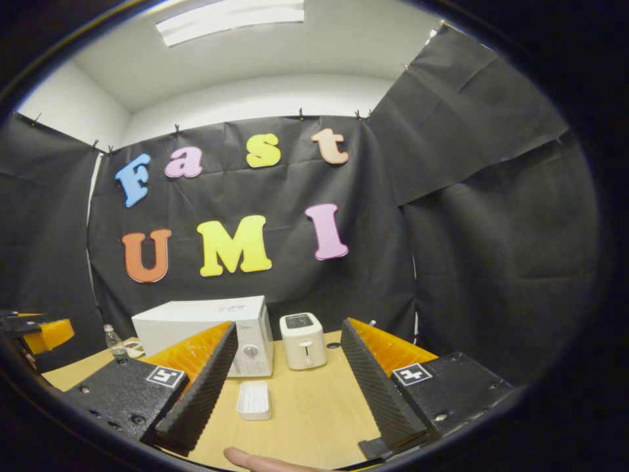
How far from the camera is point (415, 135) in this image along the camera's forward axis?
0.849 meters

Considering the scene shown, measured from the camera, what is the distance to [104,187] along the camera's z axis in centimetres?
84.1

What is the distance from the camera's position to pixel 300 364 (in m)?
0.560

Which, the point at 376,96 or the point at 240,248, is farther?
the point at 376,96

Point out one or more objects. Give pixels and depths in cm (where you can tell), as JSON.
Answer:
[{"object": "microwave", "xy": [196, 326], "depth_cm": 47.2}, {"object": "toaster", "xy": [304, 341], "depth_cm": 57.3}, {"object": "small white rectangular dish", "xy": [254, 400]}]

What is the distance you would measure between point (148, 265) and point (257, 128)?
113.7 cm

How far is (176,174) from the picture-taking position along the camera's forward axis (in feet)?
3.184

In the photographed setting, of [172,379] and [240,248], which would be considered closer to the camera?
[172,379]

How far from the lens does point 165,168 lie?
0.960m

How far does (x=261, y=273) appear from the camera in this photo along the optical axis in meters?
0.974

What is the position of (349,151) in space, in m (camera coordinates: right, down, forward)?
(0.231, -0.578, 1.179)

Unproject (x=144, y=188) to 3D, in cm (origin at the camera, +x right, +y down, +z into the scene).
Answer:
(-98.3, -33.5, 90.6)

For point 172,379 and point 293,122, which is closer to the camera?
point 172,379

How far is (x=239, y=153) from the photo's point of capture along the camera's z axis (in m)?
1.095

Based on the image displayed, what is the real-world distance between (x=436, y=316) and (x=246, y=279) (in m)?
0.983

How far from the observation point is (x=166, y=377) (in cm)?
5.3

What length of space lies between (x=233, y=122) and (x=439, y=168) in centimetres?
123.3

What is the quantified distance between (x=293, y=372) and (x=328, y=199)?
36.02 inches
